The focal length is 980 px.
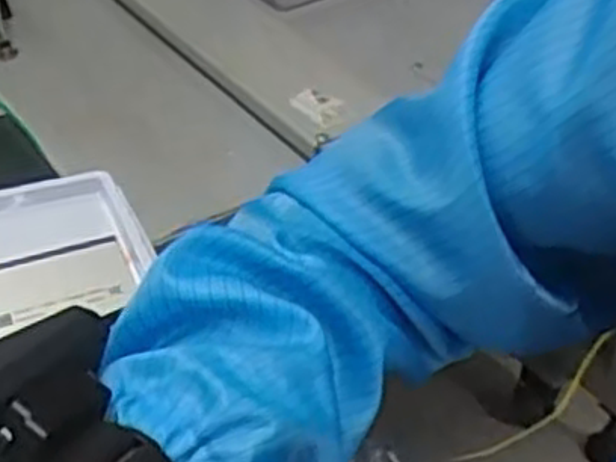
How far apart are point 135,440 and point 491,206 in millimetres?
157

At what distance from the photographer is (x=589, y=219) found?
365 millimetres

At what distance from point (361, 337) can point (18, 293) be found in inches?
8.26

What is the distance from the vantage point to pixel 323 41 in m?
0.84

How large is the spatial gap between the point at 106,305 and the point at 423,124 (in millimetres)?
194

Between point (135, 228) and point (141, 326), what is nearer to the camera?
point (141, 326)

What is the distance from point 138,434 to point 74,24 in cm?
62.1

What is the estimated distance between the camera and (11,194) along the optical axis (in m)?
0.55

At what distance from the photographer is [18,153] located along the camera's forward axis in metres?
0.66

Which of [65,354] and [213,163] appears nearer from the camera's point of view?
[65,354]

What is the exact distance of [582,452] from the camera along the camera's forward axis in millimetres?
1333

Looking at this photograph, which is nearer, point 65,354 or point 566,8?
point 65,354

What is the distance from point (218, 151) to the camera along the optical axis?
2.332 ft

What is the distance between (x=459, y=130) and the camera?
14.55 inches

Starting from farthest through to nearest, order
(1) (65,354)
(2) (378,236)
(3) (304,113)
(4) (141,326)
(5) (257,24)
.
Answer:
(5) (257,24) > (3) (304,113) > (2) (378,236) > (4) (141,326) > (1) (65,354)

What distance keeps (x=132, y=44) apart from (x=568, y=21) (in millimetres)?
545

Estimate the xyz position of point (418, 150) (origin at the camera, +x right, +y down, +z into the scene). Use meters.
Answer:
(0.044, -0.032, 0.389)

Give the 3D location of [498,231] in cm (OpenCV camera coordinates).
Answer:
(7.3, 0.0, 37.4)

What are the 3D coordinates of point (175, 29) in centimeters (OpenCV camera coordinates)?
(-11.4, -17.4, 83.3)

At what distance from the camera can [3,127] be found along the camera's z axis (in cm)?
65.2

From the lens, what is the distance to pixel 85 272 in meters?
0.50

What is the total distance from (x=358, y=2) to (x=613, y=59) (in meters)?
0.58

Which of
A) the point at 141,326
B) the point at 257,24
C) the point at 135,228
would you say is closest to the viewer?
the point at 141,326
